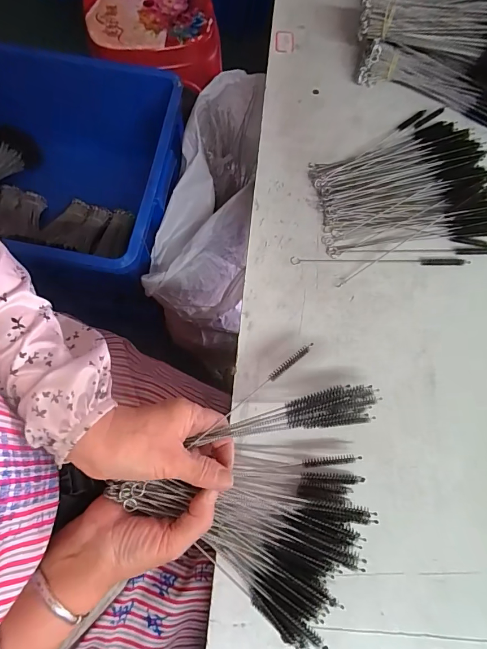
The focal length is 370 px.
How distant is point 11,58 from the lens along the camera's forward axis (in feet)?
2.363

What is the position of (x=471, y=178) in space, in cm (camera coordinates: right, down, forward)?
(25.5, -16.3, 41.1)

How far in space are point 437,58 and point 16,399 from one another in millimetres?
558

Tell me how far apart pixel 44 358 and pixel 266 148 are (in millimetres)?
342

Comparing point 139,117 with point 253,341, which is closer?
point 253,341

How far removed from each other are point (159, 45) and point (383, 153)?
0.600 m

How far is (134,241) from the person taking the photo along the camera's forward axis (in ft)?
1.912

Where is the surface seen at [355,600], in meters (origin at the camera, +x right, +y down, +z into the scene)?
(0.096, 0.238, 0.317)

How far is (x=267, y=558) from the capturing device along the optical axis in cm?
30.3

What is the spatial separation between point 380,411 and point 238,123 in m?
0.629

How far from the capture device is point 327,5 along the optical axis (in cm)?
53.2

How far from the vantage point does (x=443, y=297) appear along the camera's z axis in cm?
39.9

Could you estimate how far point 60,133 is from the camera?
33.86 inches

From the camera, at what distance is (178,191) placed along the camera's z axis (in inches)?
26.80

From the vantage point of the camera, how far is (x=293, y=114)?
1.516 ft

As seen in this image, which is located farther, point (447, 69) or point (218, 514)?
point (447, 69)

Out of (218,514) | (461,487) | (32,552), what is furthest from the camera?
(461,487)

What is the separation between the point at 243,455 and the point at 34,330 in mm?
208

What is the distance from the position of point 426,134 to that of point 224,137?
1.424 feet

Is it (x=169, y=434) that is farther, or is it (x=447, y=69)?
(x=447, y=69)

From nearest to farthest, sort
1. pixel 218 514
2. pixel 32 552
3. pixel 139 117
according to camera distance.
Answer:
pixel 32 552
pixel 218 514
pixel 139 117

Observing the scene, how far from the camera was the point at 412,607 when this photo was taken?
31.8cm

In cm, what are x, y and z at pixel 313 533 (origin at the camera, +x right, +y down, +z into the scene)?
(5.7, 17.2, 30.2)
